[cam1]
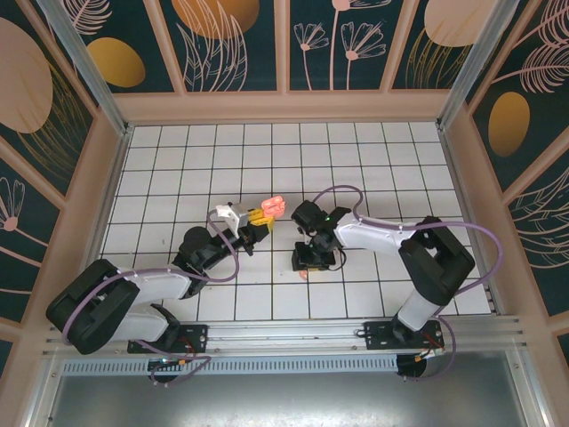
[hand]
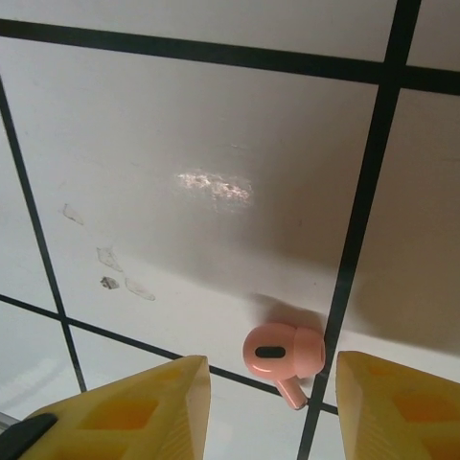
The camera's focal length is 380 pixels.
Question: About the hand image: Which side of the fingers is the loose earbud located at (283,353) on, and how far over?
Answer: It's 0.3 centimetres to the right.

